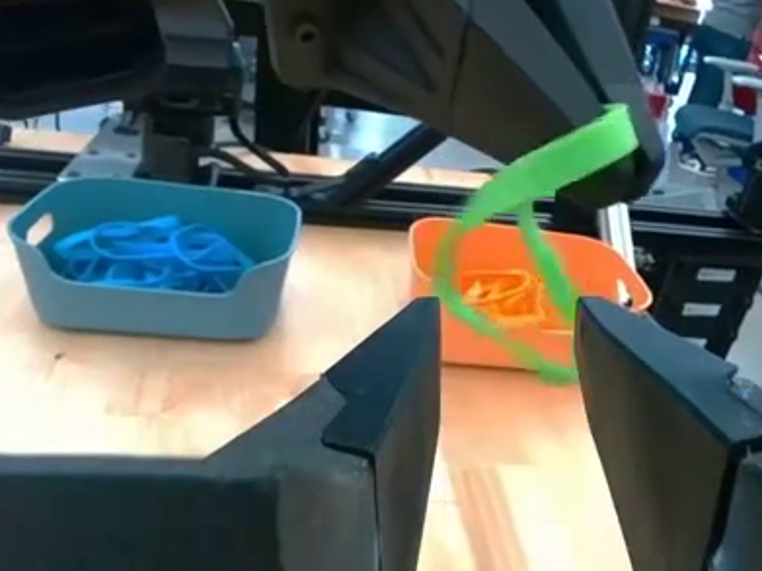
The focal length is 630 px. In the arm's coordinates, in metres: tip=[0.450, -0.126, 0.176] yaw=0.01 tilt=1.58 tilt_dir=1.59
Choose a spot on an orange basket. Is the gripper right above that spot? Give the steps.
Orange basket: pixel (499, 285)
Where the gripper would land: (509, 337)
Error right in the picture ≈ 0.041 m
Error up in the picture ≈ 0.292 m
Picture right, in the arm's axes = (cos(yaw), sin(yaw)) = (cos(0.01), sin(0.01)) = (1.000, 0.010)
Picture up, in the arm's axes = (-sin(yaw), cos(yaw)) = (-0.010, 1.000)
Move = error right * picture right + error up * picture up = 0.041 * (1.000, 0.010) + 0.292 * (-0.010, 1.000) = (0.038, 0.292) m
New position = tip + move = (0.450, -0.126) + (0.038, 0.292) = (0.488, 0.166) m
Distance to move = sqrt(0.038^2 + 0.292^2) = 0.294 m
Lined up (within 0.02 m)? 0.294 >= 0.02, so no
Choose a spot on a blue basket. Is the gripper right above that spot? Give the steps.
Blue basket: pixel (258, 219)
Where the gripper would land: (509, 337)
Error right in the picture ≈ -0.129 m
Error up in the picture ≈ 0.314 m
Picture right, in the arm's axes = (cos(yaw), sin(yaw)) = (cos(0.01), sin(0.01)) = (1.000, 0.010)
Picture up, in the arm's axes = (-sin(yaw), cos(yaw)) = (-0.010, 1.000)
Move = error right * picture right + error up * picture up = -0.129 * (1.000, 0.010) + 0.314 * (-0.010, 1.000) = (-0.132, 0.313) m
New position = tip + move = (0.450, -0.126) + (-0.132, 0.313) = (0.318, 0.187) m
Distance to move = sqrt((-0.132)^2 + 0.313^2) = 0.340 m
Lined up (within 0.02 m)? 0.340 >= 0.02, so no
